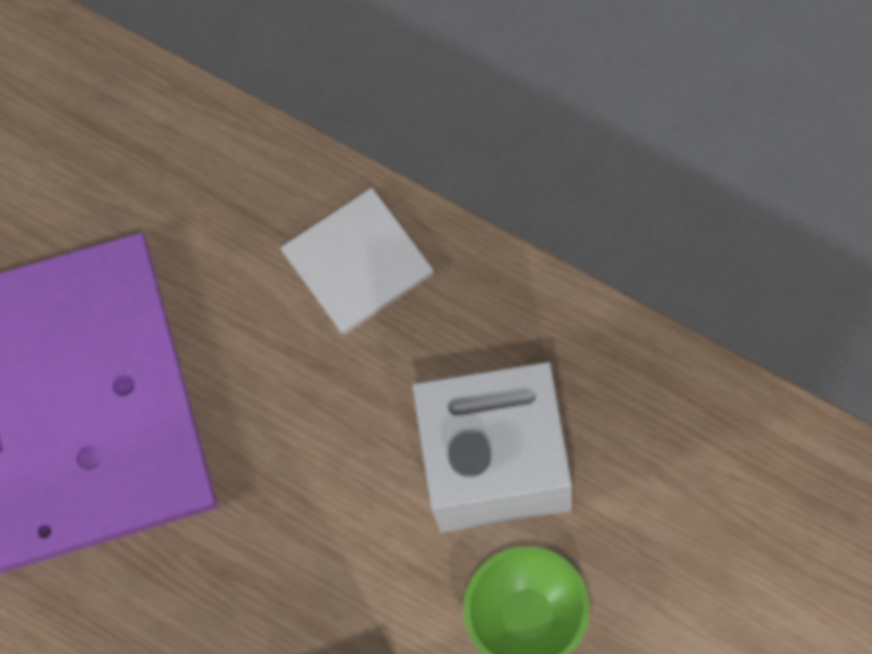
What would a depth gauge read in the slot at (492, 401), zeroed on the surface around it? 1.6cm.
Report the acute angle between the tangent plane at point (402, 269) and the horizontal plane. 0°.
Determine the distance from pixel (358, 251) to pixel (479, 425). 18.4cm.
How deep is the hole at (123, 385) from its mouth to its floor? 0.9cm.
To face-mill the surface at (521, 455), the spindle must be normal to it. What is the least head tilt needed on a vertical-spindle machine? 0°.
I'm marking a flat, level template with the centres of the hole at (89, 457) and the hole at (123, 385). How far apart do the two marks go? 5.6cm.
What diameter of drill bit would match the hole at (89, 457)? 1.7cm.
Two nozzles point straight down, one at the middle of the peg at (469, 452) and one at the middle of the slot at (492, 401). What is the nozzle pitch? 4.0cm.
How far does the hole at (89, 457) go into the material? 0.5cm.
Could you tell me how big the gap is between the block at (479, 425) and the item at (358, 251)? 8.1cm.
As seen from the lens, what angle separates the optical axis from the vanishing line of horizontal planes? 70°.
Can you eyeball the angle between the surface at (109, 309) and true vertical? 90°.
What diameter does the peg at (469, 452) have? 2.8cm.
